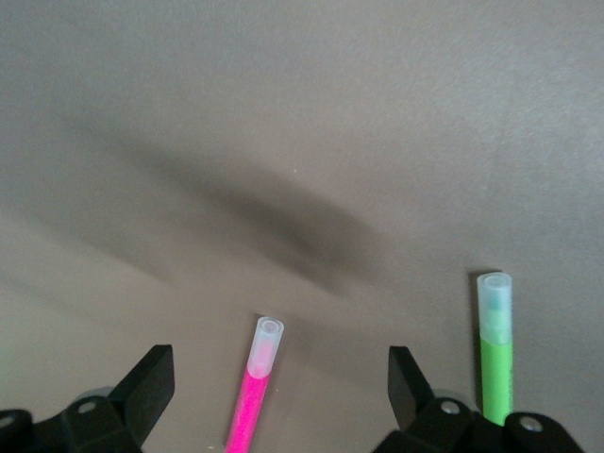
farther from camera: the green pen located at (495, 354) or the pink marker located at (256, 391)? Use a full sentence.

Of the green pen located at (495, 354) and the pink marker located at (256, 391), the one sitting further away is the pink marker.

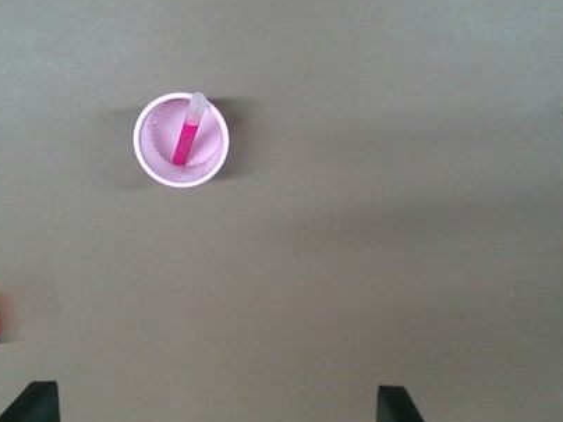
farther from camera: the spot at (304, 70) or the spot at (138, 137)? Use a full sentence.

Of the spot at (304, 70) and the spot at (138, 137), the one sitting further away is the spot at (304, 70).

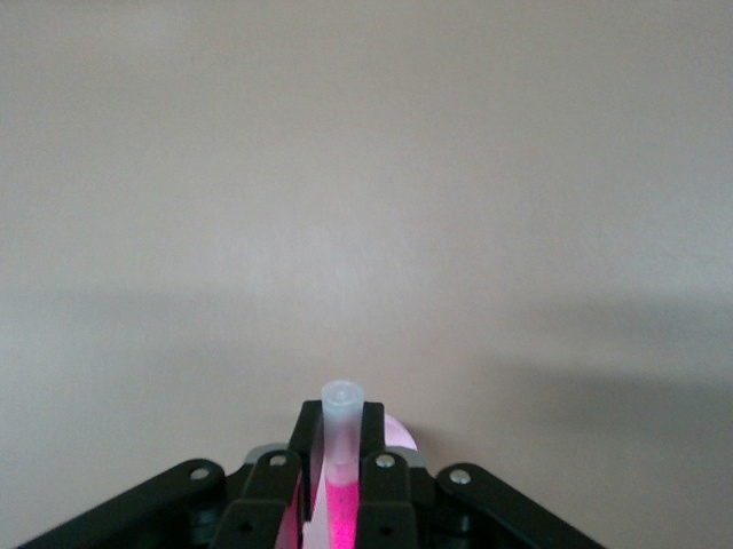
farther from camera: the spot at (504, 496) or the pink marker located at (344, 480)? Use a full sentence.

Of the spot at (504, 496) and the pink marker located at (344, 480), the one sitting further away is the pink marker located at (344, 480).

